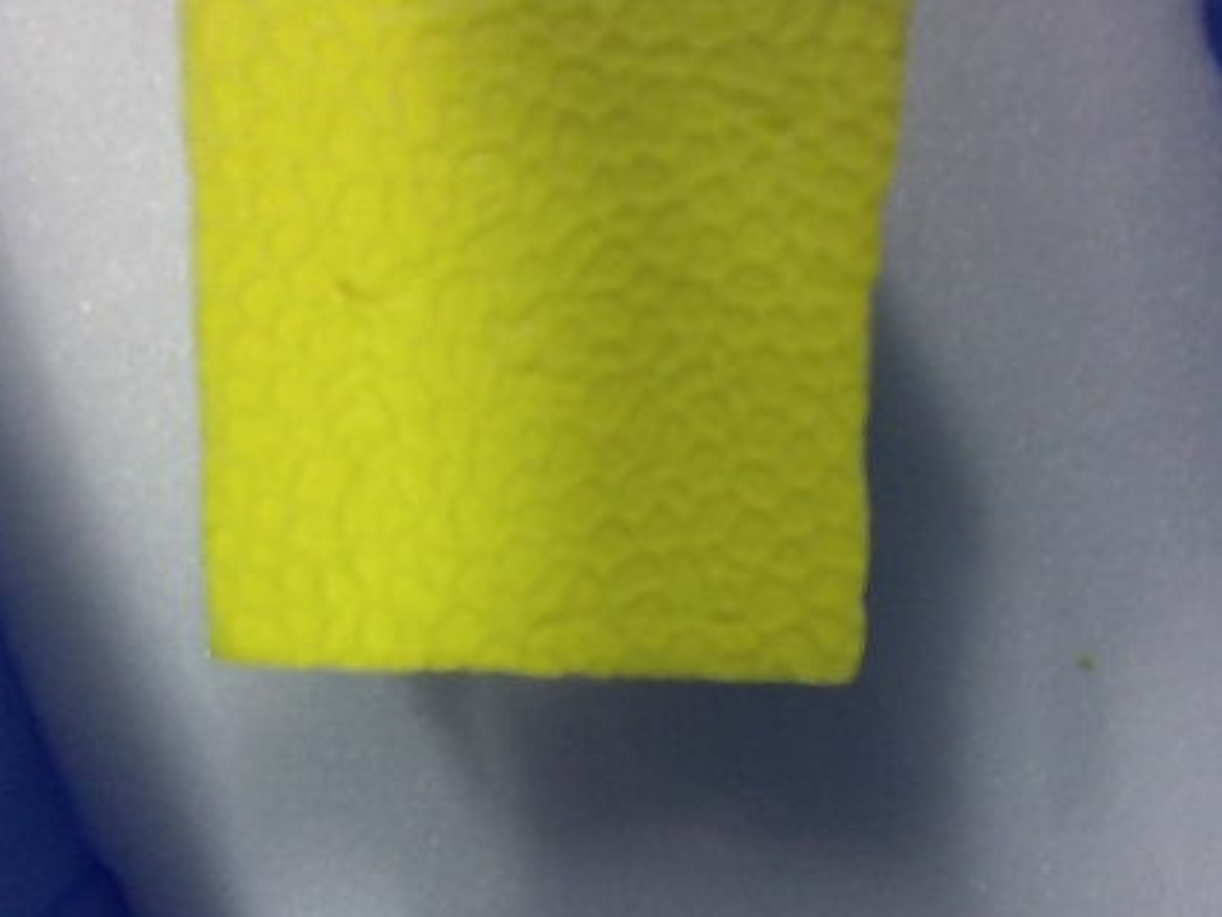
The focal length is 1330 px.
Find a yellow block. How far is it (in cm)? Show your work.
Position in the image: (543, 330)
Endpoints: (196, 302), (870, 323)
Size in the image = sqrt((870 - 196)^2 + (323 - 302)^2) = 674 px
Actual size ≈ 5.8 cm
Depth = focal length * actual size / size in the image = 1330 * 5.8 / 674 = 11.4 cm
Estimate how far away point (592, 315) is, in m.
0.115
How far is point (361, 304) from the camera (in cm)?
11.4
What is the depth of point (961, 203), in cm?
17.4
